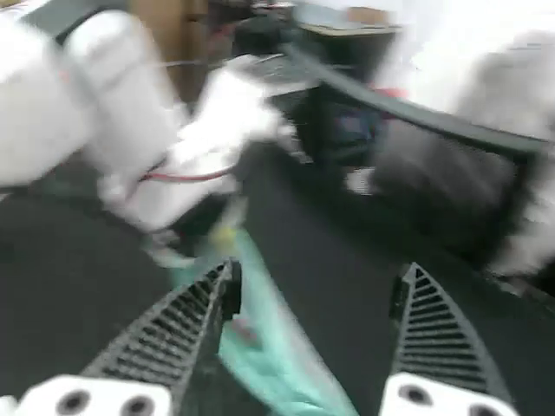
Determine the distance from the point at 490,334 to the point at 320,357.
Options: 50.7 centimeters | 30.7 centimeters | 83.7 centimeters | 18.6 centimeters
18.6 centimeters
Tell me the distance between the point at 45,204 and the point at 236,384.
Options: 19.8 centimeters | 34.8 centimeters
34.8 centimeters
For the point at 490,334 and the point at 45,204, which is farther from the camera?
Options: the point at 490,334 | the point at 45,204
the point at 45,204
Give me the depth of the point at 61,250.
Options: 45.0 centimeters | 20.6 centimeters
45.0 centimeters
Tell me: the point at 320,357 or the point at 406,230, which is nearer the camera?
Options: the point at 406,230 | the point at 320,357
the point at 320,357
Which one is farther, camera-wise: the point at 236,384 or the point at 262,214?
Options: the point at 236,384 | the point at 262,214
the point at 262,214
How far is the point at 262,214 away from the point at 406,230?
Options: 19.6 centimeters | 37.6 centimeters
19.6 centimeters
